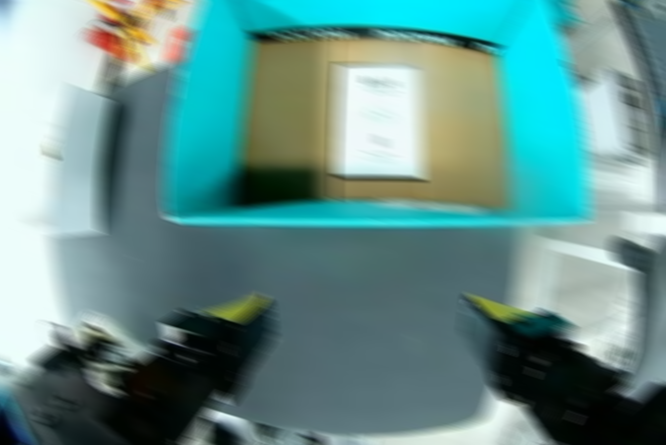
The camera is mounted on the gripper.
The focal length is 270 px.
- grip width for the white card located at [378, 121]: 4.5 in
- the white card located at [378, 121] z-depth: 13.7 in
